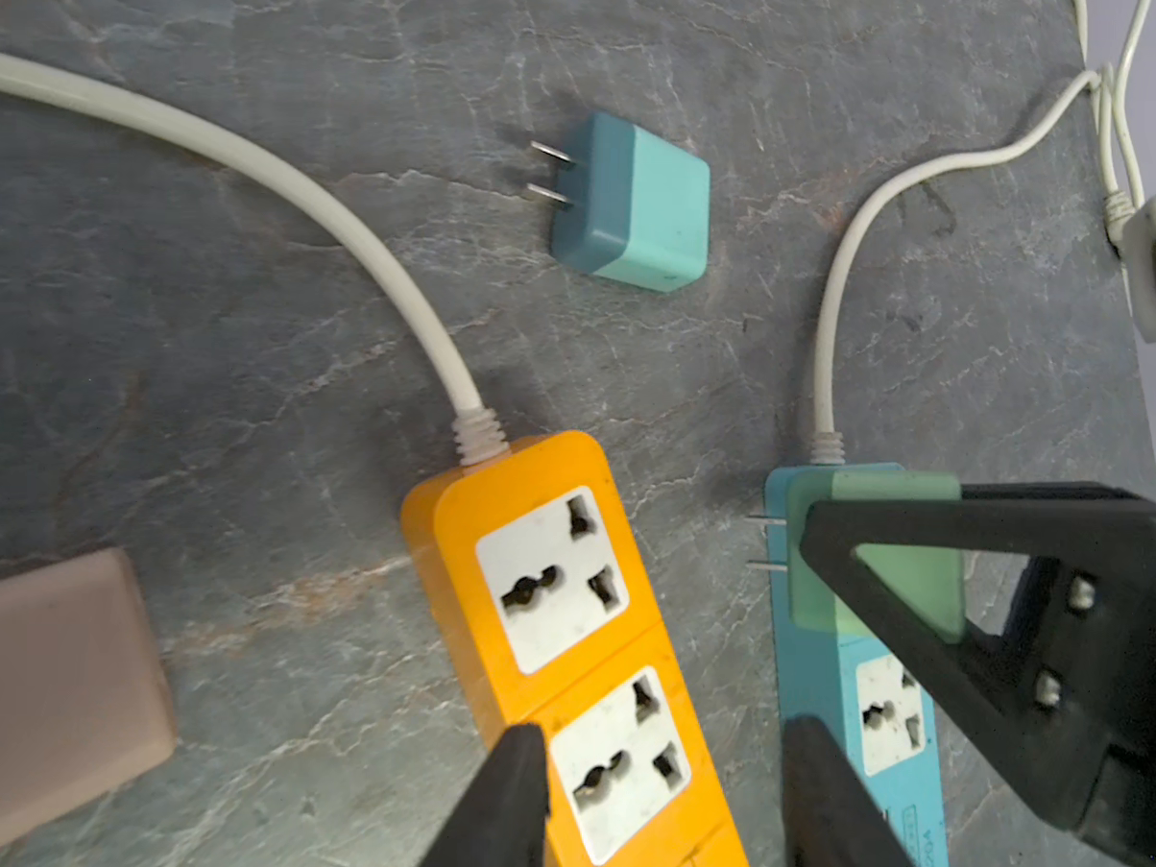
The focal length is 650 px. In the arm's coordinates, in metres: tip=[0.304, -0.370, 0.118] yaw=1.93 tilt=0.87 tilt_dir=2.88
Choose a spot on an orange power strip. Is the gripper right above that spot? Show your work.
Orange power strip: at (517, 531)
Going straight down, the gripper lands at: (465, 675)
Error right in the picture: about 0.008 m
Error up in the picture: about 0.032 m
Picture right, in the arm's axes = (cos(yaw), sin(yaw)) = (cos(1.93), sin(1.93)) = (-0.352, 0.936)
Picture up, in the arm's axes = (-sin(yaw), cos(yaw)) = (-0.936, -0.352)
Move = error right * picture right + error up * picture up = 0.008 * (-0.352, 0.936) + 0.032 * (-0.936, -0.352) = (-0.033, -0.004) m
New position = tip + move = (0.304, -0.370) + (-0.033, -0.004) = (0.271, -0.374) m
Distance to move = sqrt((-0.033)^2 + (-0.004)^2) = 0.033 m
Lined up (within 0.02 m)? 0.033 >= 0.02, so no
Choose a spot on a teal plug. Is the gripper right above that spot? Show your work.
Teal plug: at (632, 227)
Going straight down, the gripper lands at: (465, 675)
Error right in the picture: about 0.041 m
Error up in the picture: about 0.116 m
Picture right, in the arm's axes = (cos(yaw), sin(yaw)) = (cos(1.93), sin(1.93)) = (-0.352, 0.936)
Picture up, in the arm's axes = (-sin(yaw), cos(yaw)) = (-0.936, -0.352)
Move = error right * picture right + error up * picture up = 0.041 * (-0.352, 0.936) + 0.116 * (-0.936, -0.352) = (-0.123, -0.002) m
New position = tip + move = (0.304, -0.370) + (-0.123, -0.002) = (0.181, -0.372) m
Distance to move = sqrt((-0.123)^2 + (-0.002)^2) = 0.123 m
Lined up (within 0.02 m)? 0.123 >= 0.02, so no
